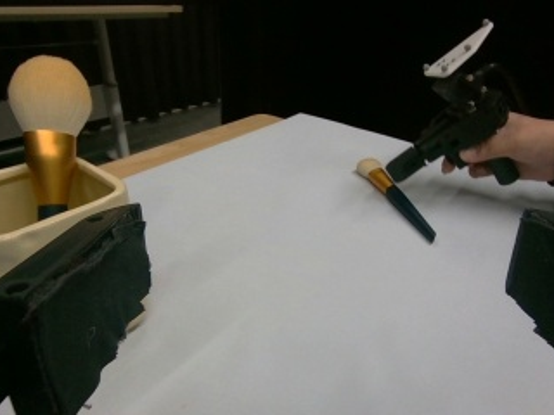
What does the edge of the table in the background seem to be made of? It seems to be made of light-coloured wood.
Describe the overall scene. A table covered with a white sheet has a makeup brush lying on it, and a larger fluffy brush stands in a cream container on the left. A hand on the right holds a black gripper-like device near the lying brush. Dark gripper jaws show at the left and right edges, and the background is mostly dark.
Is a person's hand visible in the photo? Yes, a hand is visible at the right side.
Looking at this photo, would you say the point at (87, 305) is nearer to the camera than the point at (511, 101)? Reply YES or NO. YES.
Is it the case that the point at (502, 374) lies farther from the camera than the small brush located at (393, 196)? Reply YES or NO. NO.
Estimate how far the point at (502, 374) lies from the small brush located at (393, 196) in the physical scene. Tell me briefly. Approximately 22.5 cm.
